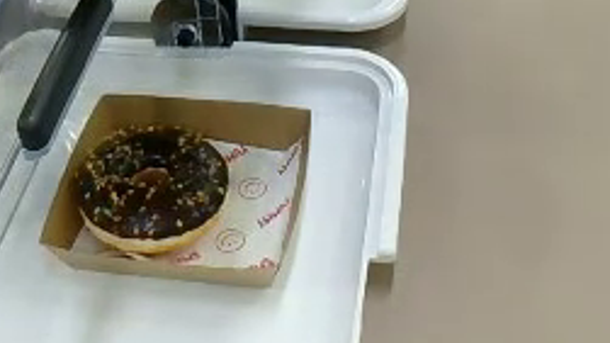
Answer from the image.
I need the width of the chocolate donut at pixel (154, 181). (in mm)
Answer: 95 mm.
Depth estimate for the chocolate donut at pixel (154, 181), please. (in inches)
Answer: 21.4 in.
